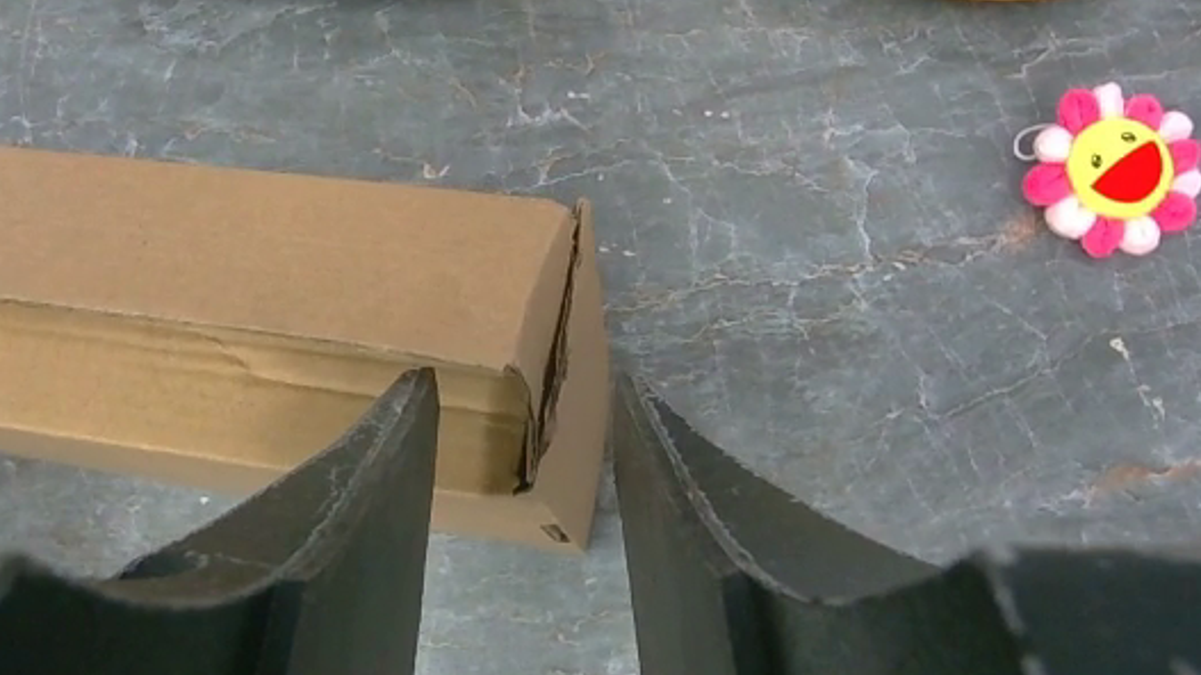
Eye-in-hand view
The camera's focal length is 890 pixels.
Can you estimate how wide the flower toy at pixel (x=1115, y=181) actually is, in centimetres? 6.6 cm
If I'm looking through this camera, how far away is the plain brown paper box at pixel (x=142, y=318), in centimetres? 16.7 cm
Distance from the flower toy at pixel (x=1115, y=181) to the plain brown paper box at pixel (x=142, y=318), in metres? 0.347 m
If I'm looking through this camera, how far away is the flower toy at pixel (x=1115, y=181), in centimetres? 34.1 cm
